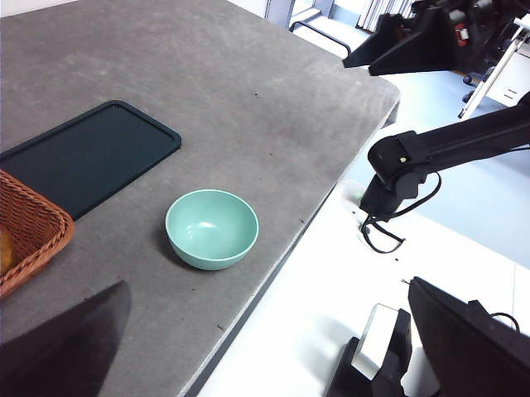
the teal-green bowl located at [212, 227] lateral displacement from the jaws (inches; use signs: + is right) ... -3.5
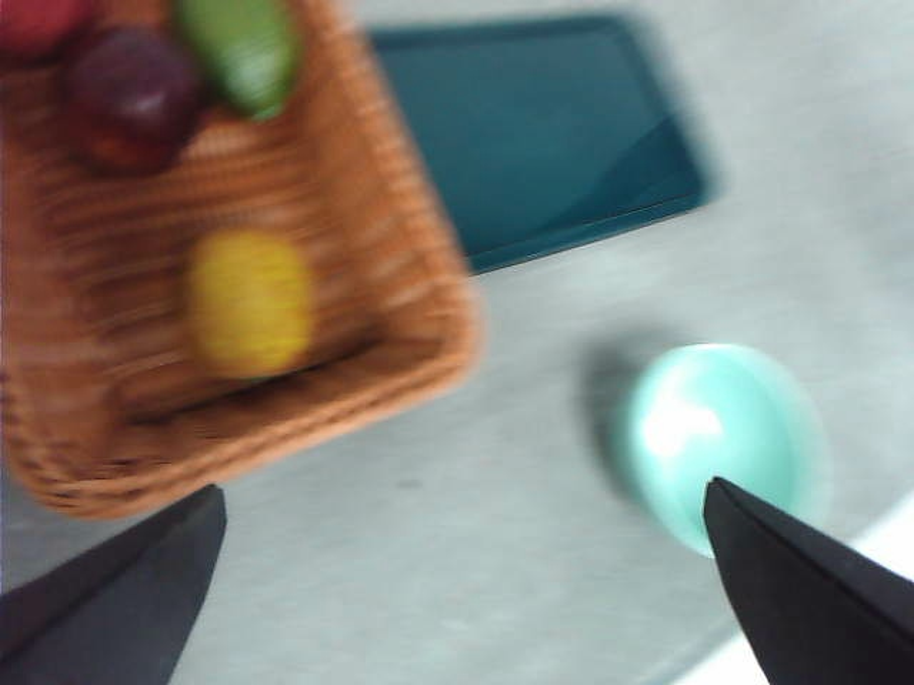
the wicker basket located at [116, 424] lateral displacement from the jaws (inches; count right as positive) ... -6.1
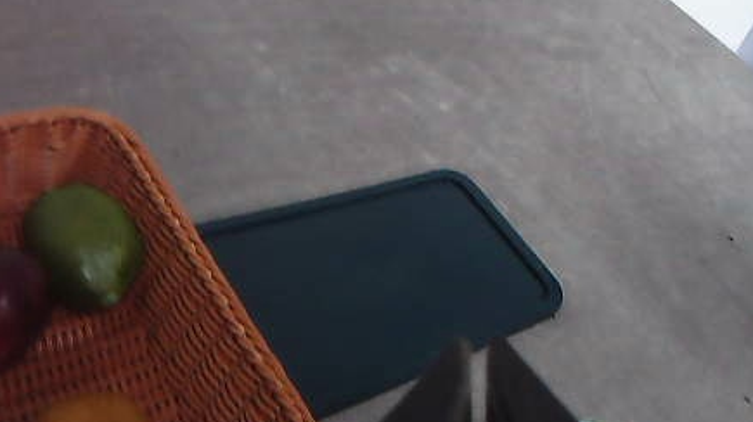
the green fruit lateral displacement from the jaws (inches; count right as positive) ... -8.4
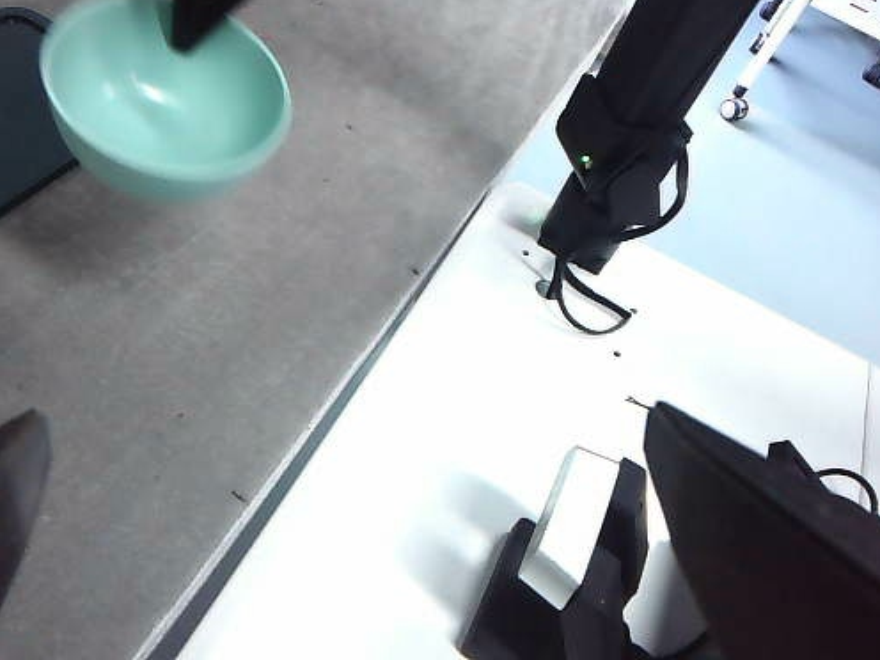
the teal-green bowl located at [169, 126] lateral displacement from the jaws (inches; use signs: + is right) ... -4.6
